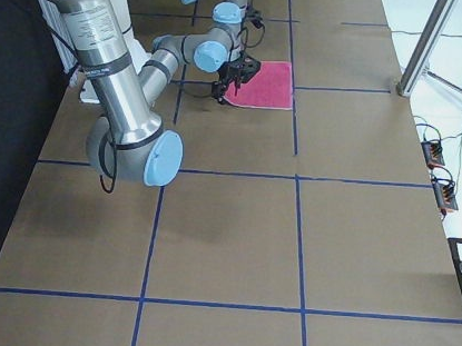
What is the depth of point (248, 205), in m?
1.180
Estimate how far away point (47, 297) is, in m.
1.023
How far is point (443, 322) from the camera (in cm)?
98.5
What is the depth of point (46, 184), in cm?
121.9
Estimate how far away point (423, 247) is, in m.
1.102
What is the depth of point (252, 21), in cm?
140.9
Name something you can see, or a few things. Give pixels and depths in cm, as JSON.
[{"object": "small orange connector box", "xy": [432, 149], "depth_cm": 138.0}]
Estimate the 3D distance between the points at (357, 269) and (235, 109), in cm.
66.0
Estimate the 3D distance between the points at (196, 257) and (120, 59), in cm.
56.5
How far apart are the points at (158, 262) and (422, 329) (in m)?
0.671
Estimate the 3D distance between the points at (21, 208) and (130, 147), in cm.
55.3
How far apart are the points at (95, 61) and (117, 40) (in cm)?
5.3
